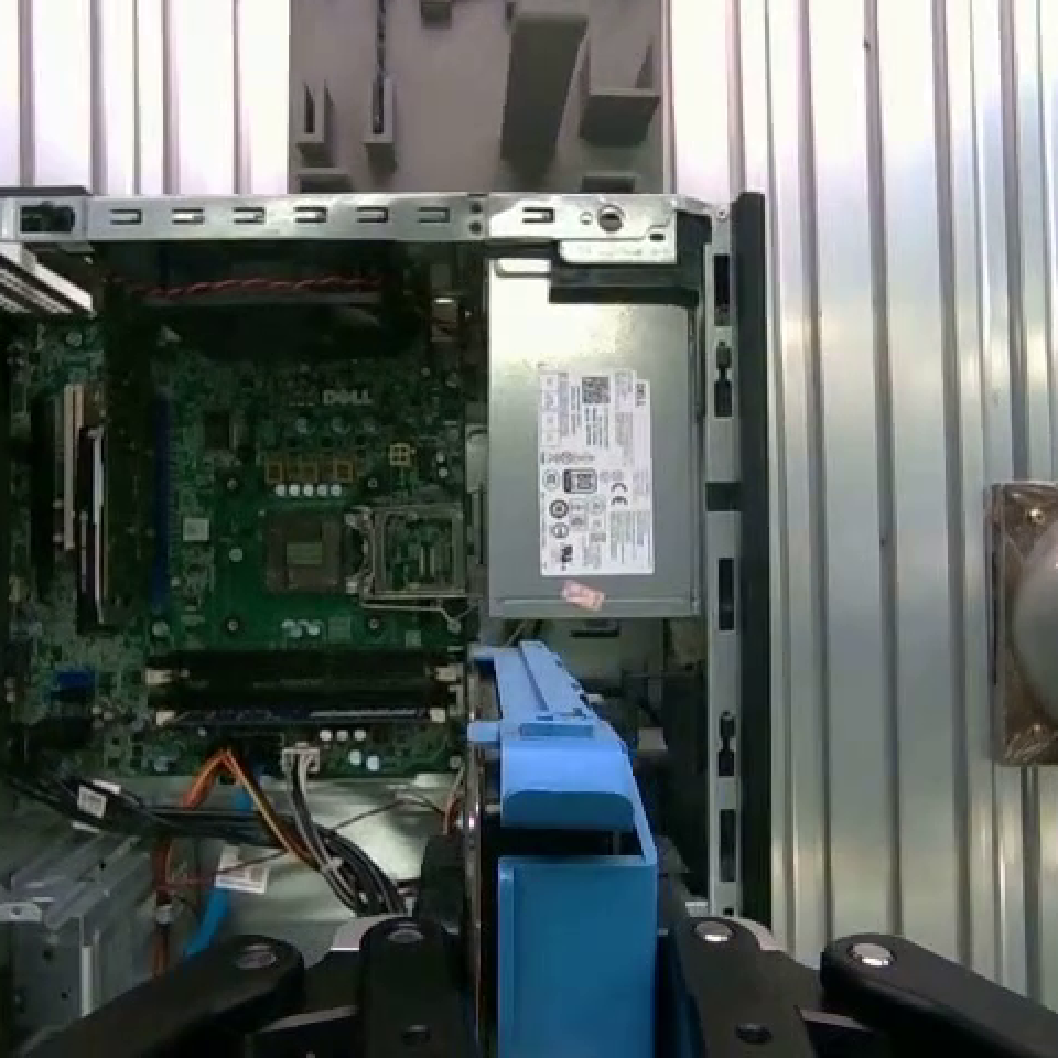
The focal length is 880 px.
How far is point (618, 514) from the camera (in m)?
0.33
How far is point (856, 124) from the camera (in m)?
0.50
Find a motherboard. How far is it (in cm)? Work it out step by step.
Position in the image: (239, 519)
Edges: (11, 532), (465, 545)
Size in the image = √((465 − 11)² + (545 − 532)²) = 454 px
Physical size ≈ 24.6 cm
Depth = focal length × physical size / size in the image = 880 × 24.6 / 454 = 47.7 cm
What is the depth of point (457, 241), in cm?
31.9
